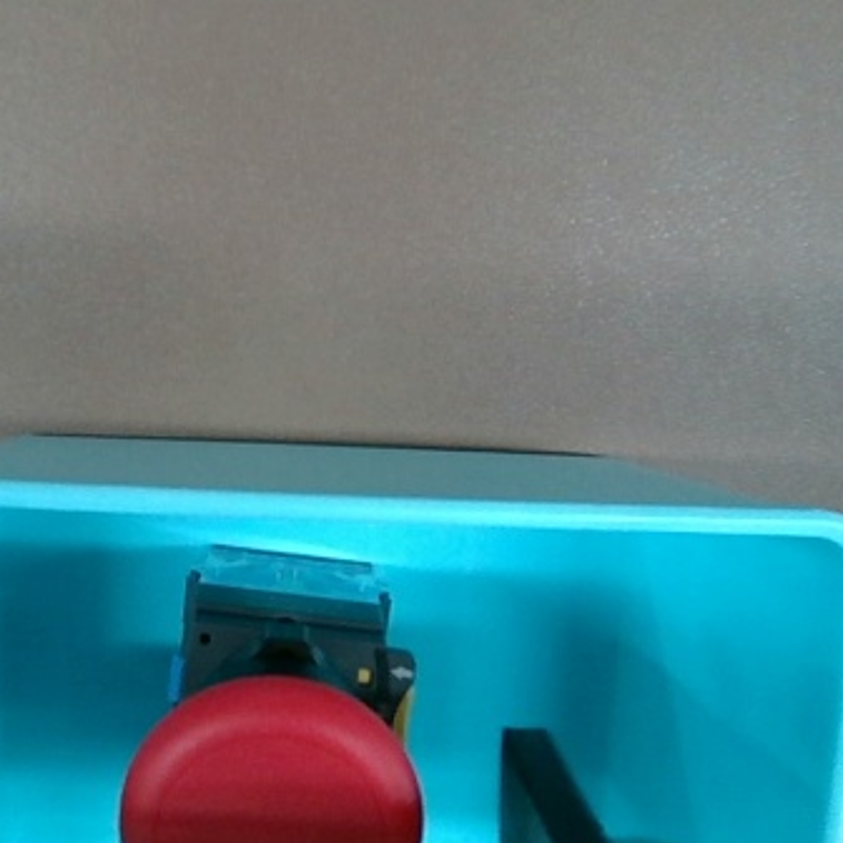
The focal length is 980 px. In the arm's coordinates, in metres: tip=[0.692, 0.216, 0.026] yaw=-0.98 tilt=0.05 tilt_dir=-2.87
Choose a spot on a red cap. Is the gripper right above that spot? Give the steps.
Red cap: at (269, 826)
Where the gripper would land: (232, 759)
Offset right in the picture ~ 0.009 m
Offset up in the picture ~ 0.016 m (measured parallel to the ground, though from here the point appears below the landing spot)
Picture right, in the arm's axes = (cos(yaw), sin(yaw)) = (cos(-0.98), sin(-0.98)) = (0.557, -0.830)
Picture up, in the arm's axes = (-sin(yaw), cos(yaw)) = (0.830, 0.557)
Move = offset right * picture right + offset up * picture up = 0.009 * (0.557, -0.830) + 0.016 * (0.830, 0.557) = (0.018, 0.001) m
Goal = tip + move = (0.692, 0.216) + (0.018, 0.001) = (0.710, 0.217) m
Distance to move = sqrt(0.018**2 + 0.001**2) = 0.018 m
Lined up (within 0.02 m)? 0.018 < 0.02, so yes
